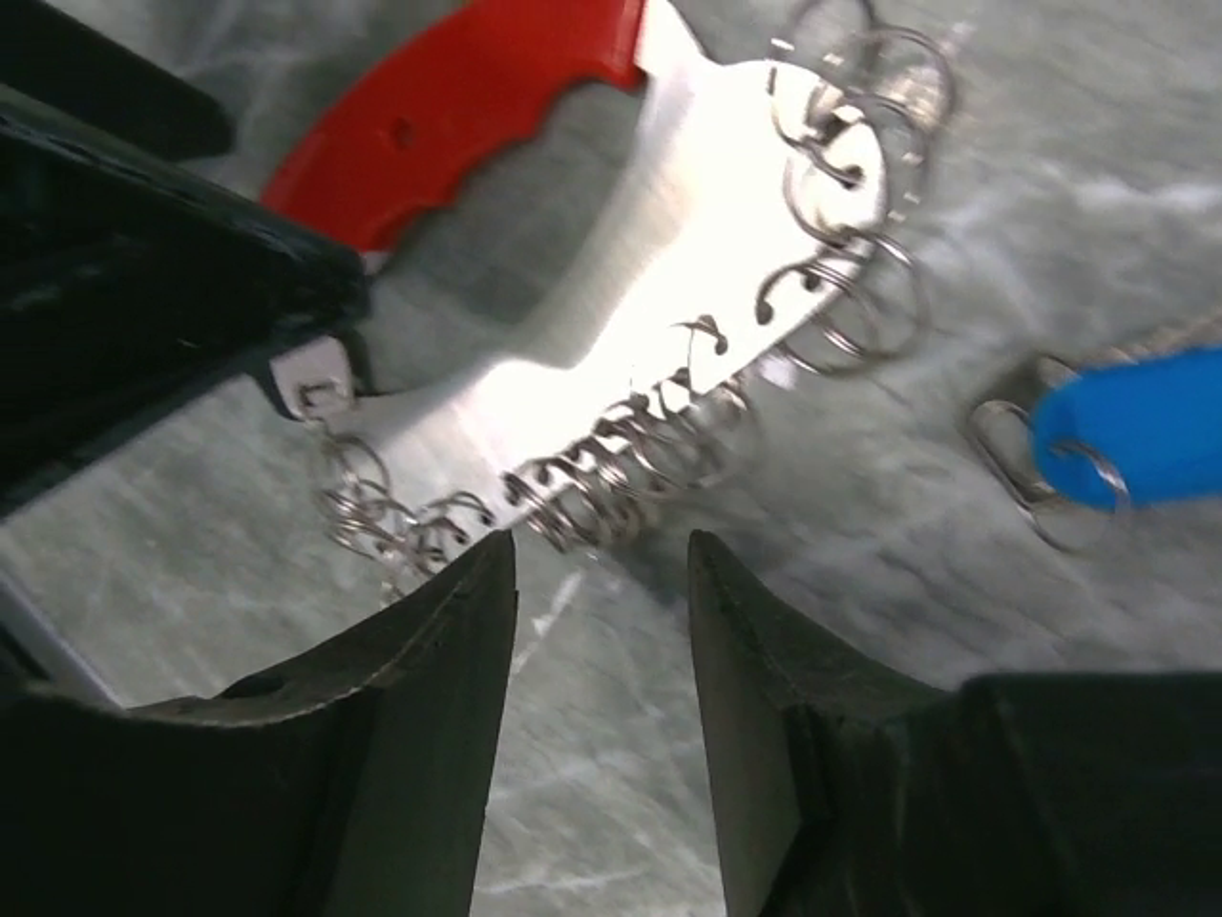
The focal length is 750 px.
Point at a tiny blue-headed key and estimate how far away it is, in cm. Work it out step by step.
Pixel: (1148, 415)
Edge pixels: (1122, 366), (1142, 504)
Span in the image = √((1142 − 1122)² + (504 − 366)²) = 139 px
Physical span ≈ 2.1 cm
Distance = focal length × physical span ÷ span in the image = 750 × 2.1 ÷ 139 = 11.3 cm
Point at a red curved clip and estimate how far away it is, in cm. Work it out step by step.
Pixel: (468, 90)
Edge pixels: (413, 41), (489, 156)
Span in the image = √((489 − 413)² + (156 − 41)²) = 138 px
Physical span ≈ 2.6 cm
Distance = focal length × physical span ÷ span in the image = 750 × 2.6 ÷ 138 = 14.1 cm
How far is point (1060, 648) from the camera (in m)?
0.130
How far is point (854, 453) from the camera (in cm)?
13.7
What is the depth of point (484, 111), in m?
0.144
